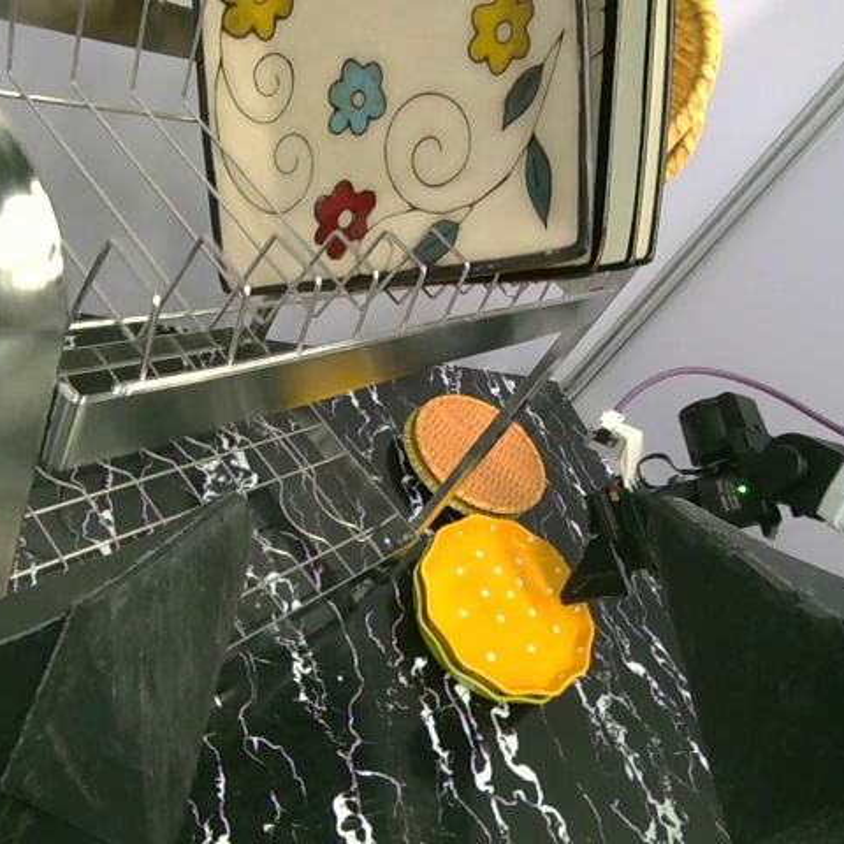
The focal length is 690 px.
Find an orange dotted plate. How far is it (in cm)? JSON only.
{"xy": [491, 579], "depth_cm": 70.3}
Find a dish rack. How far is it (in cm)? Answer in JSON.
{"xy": [58, 238], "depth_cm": 16.1}
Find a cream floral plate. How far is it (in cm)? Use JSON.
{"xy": [417, 122], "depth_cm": 31.9}
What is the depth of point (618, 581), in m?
0.642
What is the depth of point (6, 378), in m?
0.161
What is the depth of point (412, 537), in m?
0.622
